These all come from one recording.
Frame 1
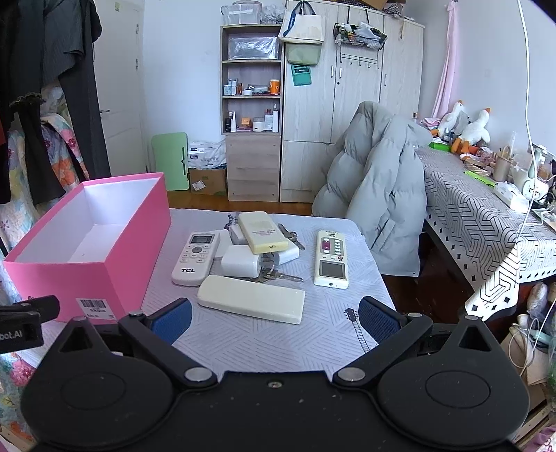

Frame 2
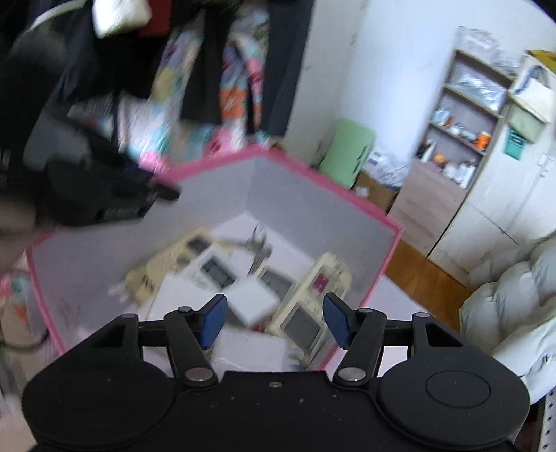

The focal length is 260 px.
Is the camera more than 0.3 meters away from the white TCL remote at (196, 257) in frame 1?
Yes
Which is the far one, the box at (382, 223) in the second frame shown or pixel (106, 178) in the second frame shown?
Farther: the box at (382, 223) in the second frame shown
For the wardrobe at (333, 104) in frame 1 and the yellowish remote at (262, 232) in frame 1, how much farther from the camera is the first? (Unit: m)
The wardrobe at (333, 104) in frame 1 is 1.349 meters farther back.
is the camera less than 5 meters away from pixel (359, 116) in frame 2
Yes
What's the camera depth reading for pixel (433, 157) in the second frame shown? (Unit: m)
I'd say 1.571 meters.
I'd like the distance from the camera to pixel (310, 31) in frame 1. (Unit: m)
1.330 meters, roughly.
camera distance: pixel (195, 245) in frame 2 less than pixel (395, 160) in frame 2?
Yes
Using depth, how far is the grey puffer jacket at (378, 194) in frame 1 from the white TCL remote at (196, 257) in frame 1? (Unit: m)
Roughly 0.639 meters.
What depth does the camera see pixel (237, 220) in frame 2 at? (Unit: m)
Approximately 0.364 meters.
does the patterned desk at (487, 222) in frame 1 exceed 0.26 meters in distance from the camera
Yes
